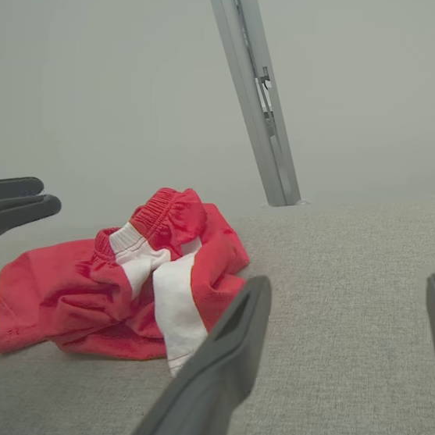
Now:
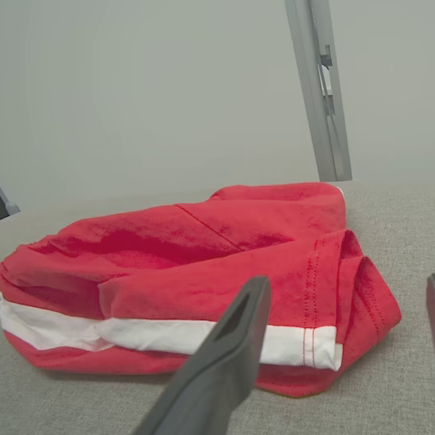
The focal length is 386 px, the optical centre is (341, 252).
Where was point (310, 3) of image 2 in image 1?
[245, 24]
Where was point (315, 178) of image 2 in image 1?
[262, 200]
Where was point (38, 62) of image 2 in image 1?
out of view
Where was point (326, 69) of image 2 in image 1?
[265, 83]
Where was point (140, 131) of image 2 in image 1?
[75, 158]
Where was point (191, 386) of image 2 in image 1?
on the gripper
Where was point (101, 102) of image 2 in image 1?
[29, 129]
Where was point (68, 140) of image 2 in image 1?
out of view
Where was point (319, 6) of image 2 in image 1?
[254, 27]
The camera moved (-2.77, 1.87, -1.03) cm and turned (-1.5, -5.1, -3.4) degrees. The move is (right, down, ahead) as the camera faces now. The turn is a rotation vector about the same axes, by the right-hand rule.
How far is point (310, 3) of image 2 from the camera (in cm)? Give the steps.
In image 1: (245, 24)
Lens distortion: small
With the camera's turn undone = (245, 24) rotated by (1.5, 5.1, 3.4) degrees = (293, 10)
Shift in x = 293 - 310 = -17 px
Pixels from centre = 293 - 341 = -48 px
Depth = (focal length * move right - pixels from centre * move ahead) / shift = (386 * (-2.77) - (-48) * (-1.03)) / (-17) = (-1069.22 - 49.44) / (-17) = -1118.66 / (-17) = 65.8 cm
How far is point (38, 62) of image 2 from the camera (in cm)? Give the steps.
In image 1: out of view, so can't triangulate
Depth by eye: about 82.5 cm
